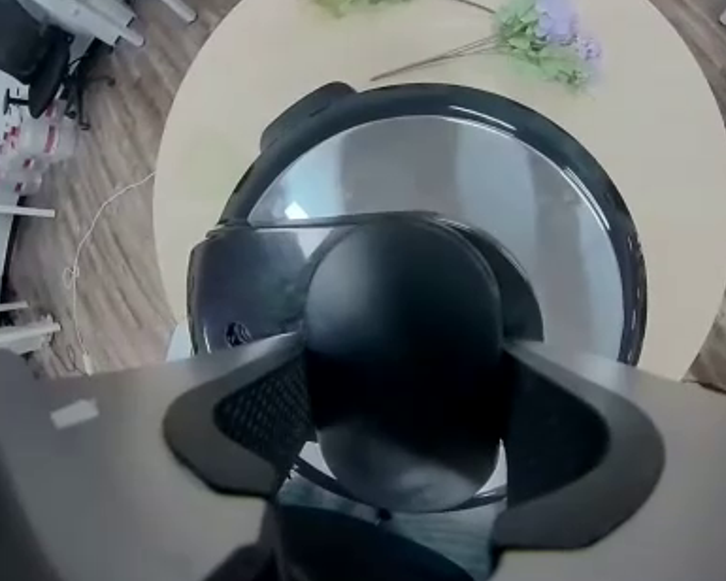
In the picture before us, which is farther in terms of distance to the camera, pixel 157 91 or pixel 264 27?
pixel 157 91

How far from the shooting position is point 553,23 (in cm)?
18.2

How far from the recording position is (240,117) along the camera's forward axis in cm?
38.9

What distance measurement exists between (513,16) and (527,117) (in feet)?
1.03

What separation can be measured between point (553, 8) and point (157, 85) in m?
2.12

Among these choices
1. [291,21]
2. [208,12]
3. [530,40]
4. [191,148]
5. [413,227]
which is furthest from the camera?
[208,12]

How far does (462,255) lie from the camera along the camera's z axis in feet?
0.29

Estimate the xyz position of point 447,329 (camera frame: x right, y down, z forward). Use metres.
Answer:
(0.028, 0.014, 0.095)

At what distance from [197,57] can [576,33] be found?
632 millimetres

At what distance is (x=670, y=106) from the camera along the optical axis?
0.21 metres

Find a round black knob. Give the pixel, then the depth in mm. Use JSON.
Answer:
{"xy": [398, 338], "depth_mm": 99}

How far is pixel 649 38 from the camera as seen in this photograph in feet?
0.62

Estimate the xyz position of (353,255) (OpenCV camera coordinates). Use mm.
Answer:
(-3, -12, 97)

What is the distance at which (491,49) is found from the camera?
0.27 metres

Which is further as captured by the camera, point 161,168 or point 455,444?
point 161,168

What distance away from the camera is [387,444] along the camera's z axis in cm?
11.3

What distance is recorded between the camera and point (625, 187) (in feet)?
0.89

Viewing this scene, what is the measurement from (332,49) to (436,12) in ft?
0.57
